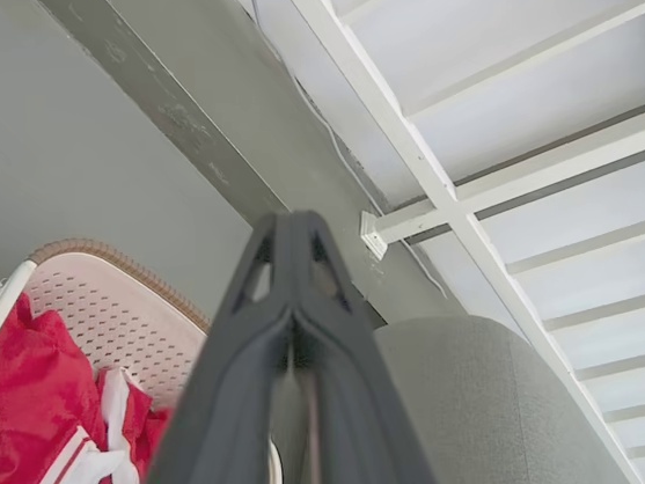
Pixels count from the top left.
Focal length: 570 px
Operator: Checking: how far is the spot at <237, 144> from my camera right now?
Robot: 0.79 m
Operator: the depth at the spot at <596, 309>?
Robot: 1.19 m
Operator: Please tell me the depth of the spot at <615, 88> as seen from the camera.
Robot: 1.06 m
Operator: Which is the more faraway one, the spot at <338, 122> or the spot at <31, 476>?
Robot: The spot at <338, 122>
